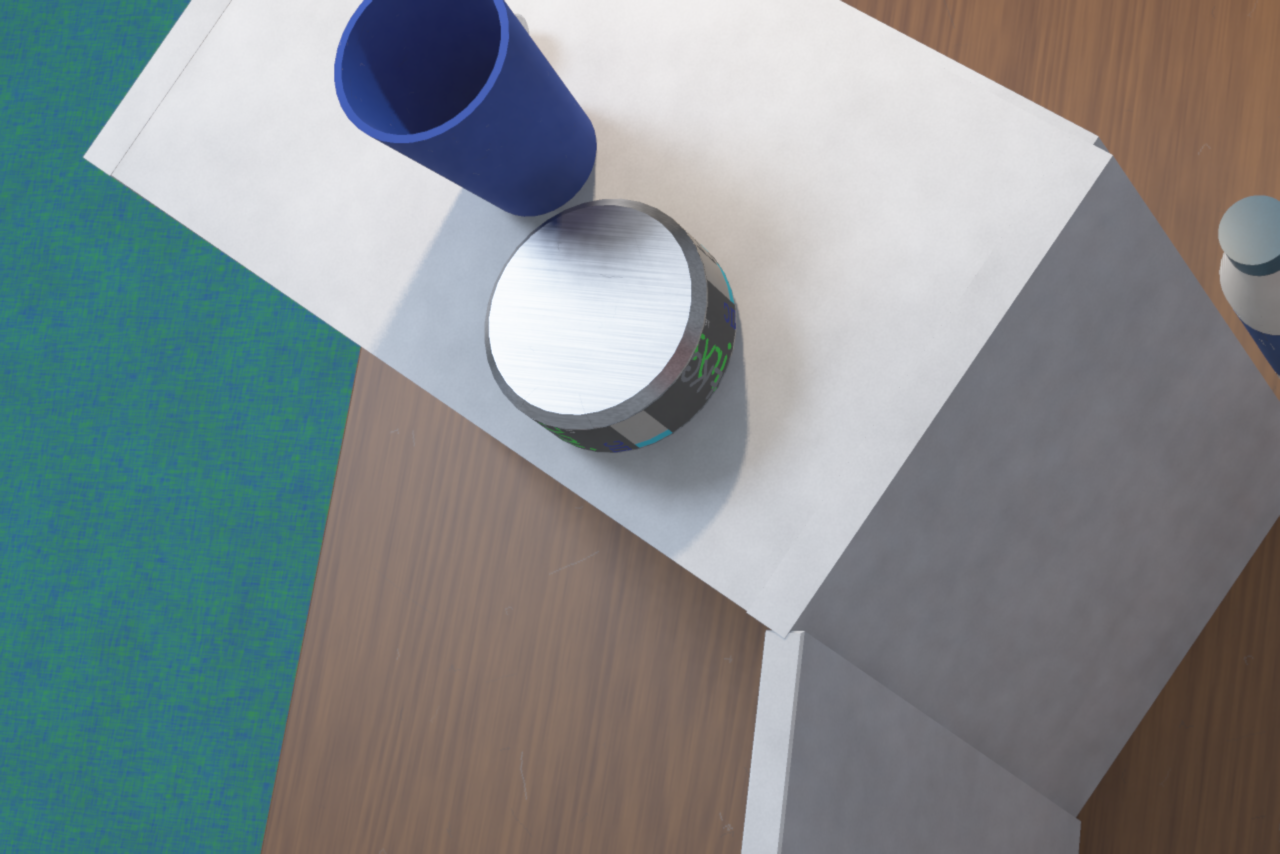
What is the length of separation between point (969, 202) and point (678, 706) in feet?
1.416

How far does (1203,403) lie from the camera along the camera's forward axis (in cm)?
112.0

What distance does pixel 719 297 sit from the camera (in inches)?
38.52

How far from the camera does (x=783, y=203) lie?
3.289 feet

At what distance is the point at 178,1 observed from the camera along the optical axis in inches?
105.18

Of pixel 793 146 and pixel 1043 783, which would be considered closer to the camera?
pixel 793 146

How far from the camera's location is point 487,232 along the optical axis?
1.051 m

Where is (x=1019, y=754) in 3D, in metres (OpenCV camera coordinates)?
(0.154, 0.133, 1.157)

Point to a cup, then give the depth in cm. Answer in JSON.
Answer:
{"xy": [438, 75], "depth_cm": 102.6}

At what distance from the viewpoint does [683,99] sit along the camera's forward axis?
103.3 centimetres

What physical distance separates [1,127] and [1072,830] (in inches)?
68.86

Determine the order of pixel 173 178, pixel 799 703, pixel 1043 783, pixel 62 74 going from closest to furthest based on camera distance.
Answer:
pixel 799 703
pixel 173 178
pixel 1043 783
pixel 62 74

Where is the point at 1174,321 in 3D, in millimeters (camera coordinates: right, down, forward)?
(199, -39, 1060)

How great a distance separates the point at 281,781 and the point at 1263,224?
57.1 cm

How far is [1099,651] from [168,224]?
157.8cm

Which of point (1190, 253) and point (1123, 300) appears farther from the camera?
point (1190, 253)

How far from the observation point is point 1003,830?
44.86 inches

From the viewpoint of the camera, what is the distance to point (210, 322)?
2.538 metres
